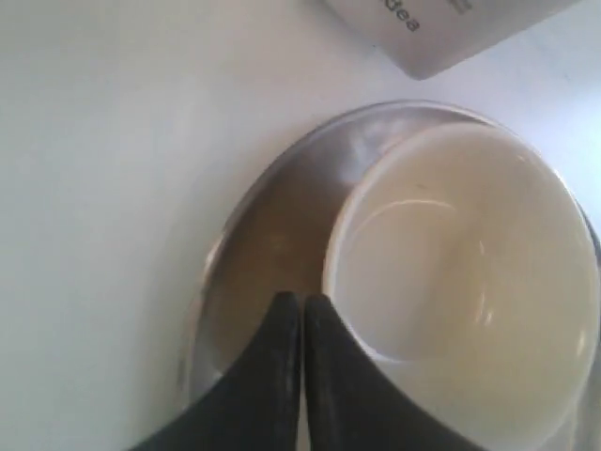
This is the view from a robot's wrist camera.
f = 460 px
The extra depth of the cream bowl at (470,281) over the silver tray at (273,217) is 3 centimeters.
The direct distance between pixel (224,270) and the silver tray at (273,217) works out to 3 centimeters.
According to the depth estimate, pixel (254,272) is 20 centimeters from the camera.
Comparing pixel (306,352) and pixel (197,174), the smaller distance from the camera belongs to pixel (306,352).
